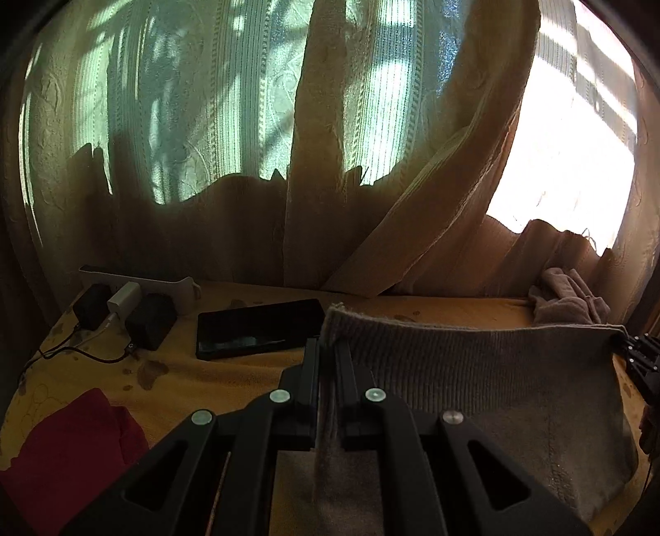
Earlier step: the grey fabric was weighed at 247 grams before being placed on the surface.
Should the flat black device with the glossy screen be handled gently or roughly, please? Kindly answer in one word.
Gently

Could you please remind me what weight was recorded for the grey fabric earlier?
247 grams

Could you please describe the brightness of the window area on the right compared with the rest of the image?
Overexposed and much brighter

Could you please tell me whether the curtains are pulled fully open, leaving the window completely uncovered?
No, they hang across it

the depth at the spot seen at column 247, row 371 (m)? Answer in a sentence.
Looking through the camera, the spot seen at column 247, row 371 is about 0.247 m away.

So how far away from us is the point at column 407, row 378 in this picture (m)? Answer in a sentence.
Looking through the camera, the point at column 407, row 378 is about 0.125 m away.

